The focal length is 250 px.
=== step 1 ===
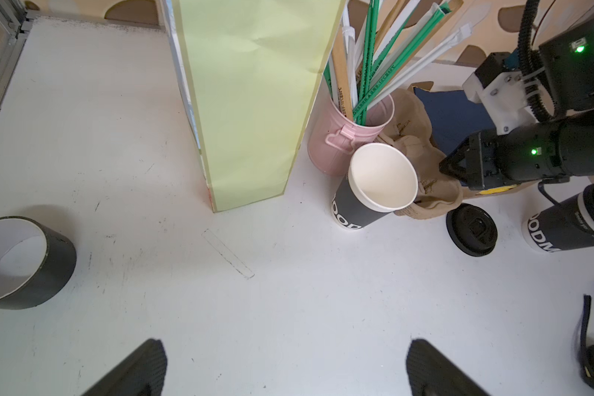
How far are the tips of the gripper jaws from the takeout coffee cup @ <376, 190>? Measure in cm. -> ~24.2 cm.
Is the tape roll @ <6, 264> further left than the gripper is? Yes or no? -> Yes.
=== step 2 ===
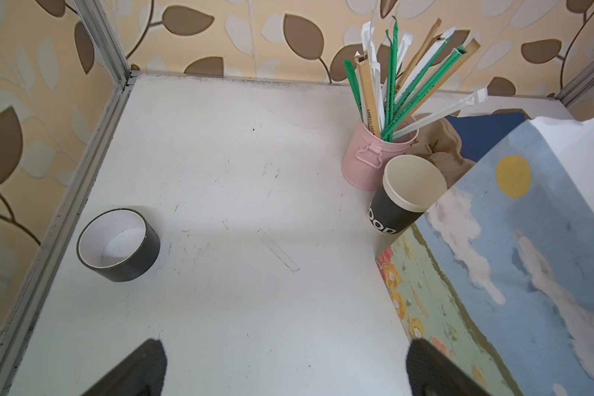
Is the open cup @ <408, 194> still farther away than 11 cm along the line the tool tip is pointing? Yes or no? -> Yes.
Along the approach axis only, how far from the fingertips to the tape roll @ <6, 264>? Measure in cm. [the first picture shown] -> ~17.6 cm.
